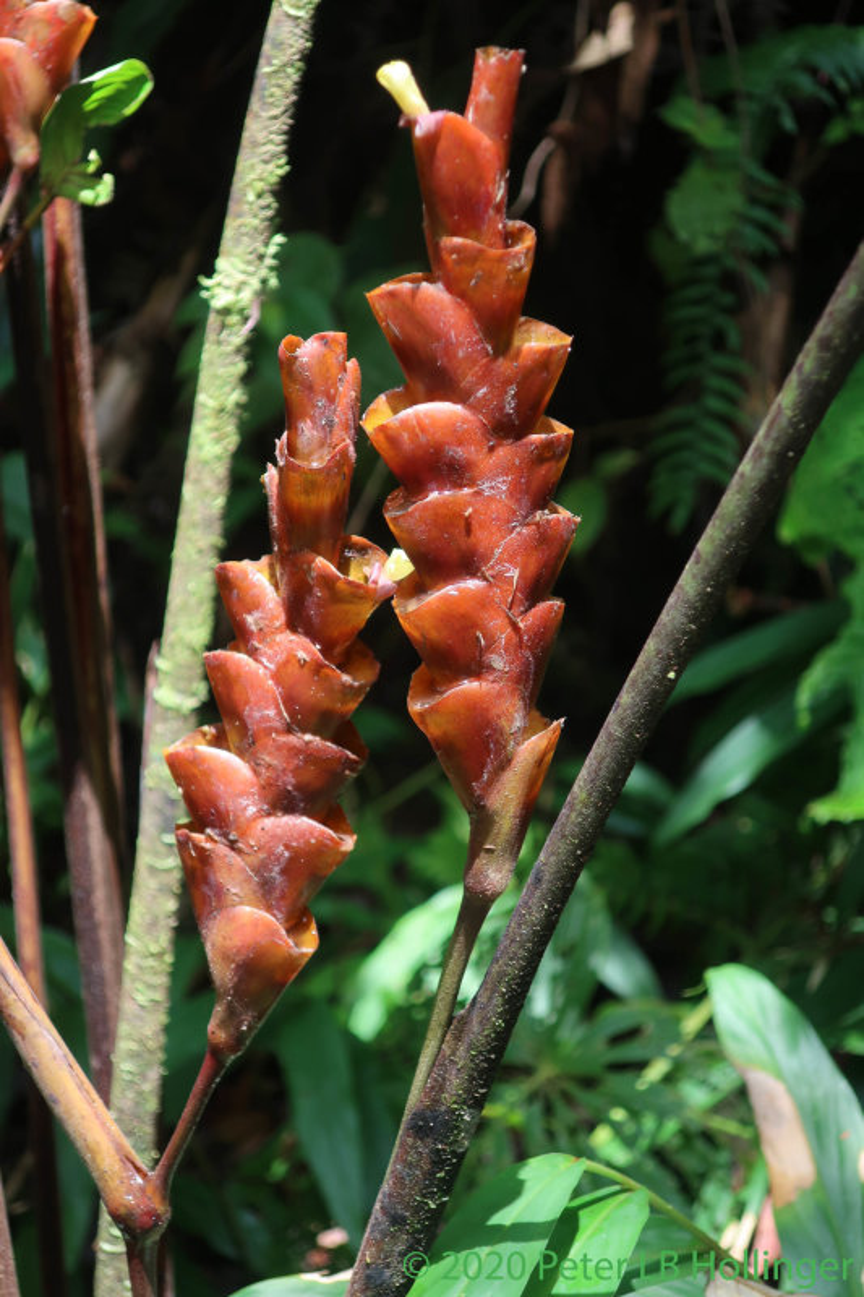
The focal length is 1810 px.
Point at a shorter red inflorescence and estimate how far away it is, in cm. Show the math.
Position in the image: (282, 704)
Edges: (229, 1054), (336, 334)
Apparent size = √((336 - 229)² + (1054 - 334)²) = 728 px
Actual size ≈ 17.3 cm
Distance from the camera = focal length · actual size / apparent size = 1810 · 17.3 / 728 = 43.0 cm
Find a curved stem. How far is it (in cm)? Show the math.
Position in the image: (448, 989)
Edges: (404, 1121), (477, 897)
Apparent size = √((477 - 404)² + (1121 - 897)²) = 236 px
Actual size ≈ 5.8 cm
Distance from the camera = focal length · actual size / apparent size = 1810 · 5.8 / 236 = 44.5 cm
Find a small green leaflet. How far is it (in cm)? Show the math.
Position in the image: (75, 127)
Edges: (54, 196), (125, 59)
Apparent size = √((125 - 54)² + (196 - 59)²) = 154 px
Actual size ≈ 4.3 cm
Distance from the camera = focal length · actual size / apparent size = 1810 · 4.3 / 154 = 50.5 cm
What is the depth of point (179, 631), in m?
0.484
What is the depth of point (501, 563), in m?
0.424
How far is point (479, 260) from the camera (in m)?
0.416
